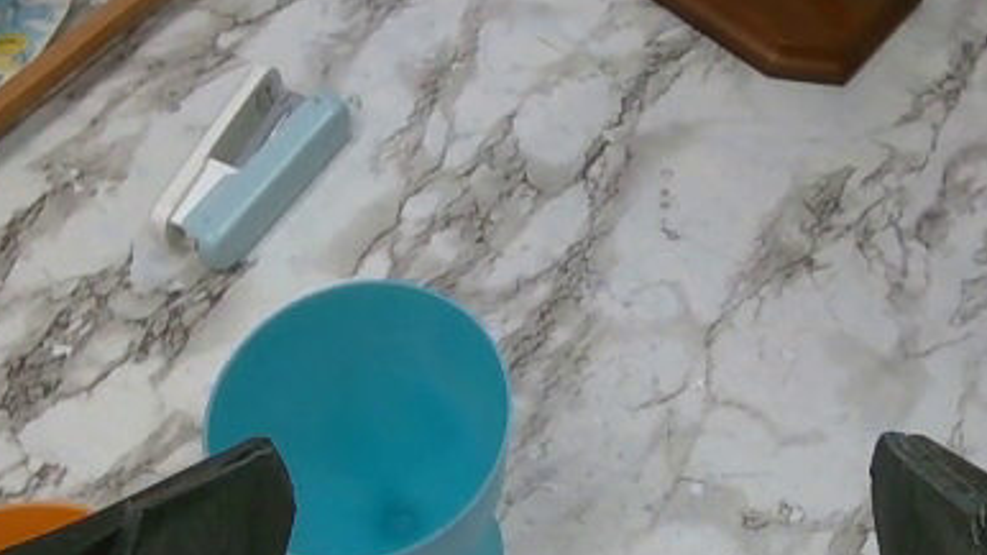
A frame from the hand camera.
forward distance from the jaw tips along the gripper's axis to the blue cup @ (372, 382): 4 inches
left or right from the fingertips to the blue cup @ (372, 382): left
